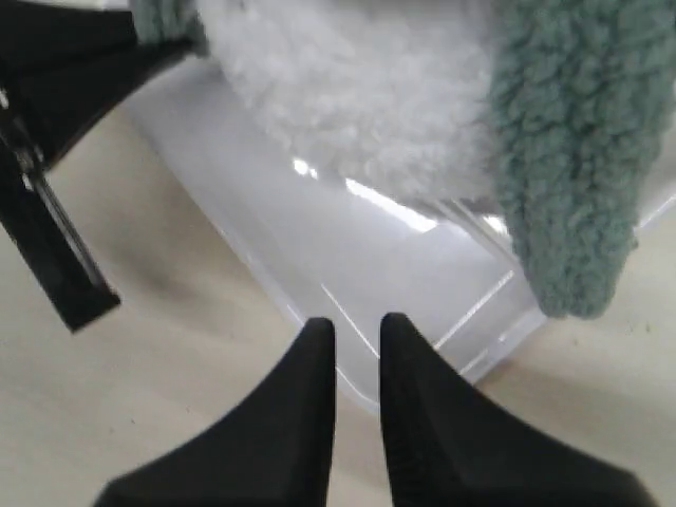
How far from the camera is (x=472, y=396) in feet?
0.263

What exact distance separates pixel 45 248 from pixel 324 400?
0.130 metres

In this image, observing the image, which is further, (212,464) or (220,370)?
(220,370)

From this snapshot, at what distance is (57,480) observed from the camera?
0.287m

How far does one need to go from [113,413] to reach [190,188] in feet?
0.416

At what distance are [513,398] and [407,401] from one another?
0.512ft

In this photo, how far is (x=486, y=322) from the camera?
8.73 inches

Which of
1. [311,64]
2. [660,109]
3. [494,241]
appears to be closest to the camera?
[660,109]

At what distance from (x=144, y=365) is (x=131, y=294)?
39mm

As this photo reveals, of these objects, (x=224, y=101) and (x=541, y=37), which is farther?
(x=224, y=101)

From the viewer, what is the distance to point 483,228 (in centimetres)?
22.6

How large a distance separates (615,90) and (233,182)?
0.655 ft

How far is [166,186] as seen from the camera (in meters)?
0.279

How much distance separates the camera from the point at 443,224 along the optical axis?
0.759 ft

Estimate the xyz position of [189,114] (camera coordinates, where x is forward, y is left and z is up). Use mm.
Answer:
(276, 78, 63)

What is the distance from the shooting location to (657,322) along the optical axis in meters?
0.204

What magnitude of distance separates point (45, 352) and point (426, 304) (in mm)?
215

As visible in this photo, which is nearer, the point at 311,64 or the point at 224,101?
the point at 311,64

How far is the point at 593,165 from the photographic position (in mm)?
95

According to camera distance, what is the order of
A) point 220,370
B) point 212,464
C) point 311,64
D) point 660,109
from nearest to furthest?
point 212,464 < point 660,109 < point 311,64 < point 220,370

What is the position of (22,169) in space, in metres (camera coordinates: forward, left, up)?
(0.175, 0.104, 0.021)

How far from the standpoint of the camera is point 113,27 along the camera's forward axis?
0.186 m

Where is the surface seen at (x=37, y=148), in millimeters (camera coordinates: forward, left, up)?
(182, 104, 29)
